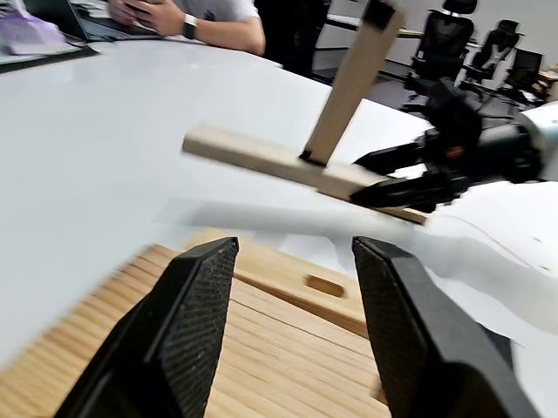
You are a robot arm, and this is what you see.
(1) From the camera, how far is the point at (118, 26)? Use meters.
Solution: Depth: 0.807 meters.
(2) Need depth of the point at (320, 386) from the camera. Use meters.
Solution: I'd estimate 0.137 meters.
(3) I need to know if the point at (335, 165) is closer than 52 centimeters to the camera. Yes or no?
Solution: Yes
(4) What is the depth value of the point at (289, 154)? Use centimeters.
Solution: It's roughly 24.6 centimeters from the lens.
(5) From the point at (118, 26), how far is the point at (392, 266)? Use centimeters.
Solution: 111.1 centimeters or so.
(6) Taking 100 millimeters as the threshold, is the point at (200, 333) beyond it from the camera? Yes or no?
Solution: No
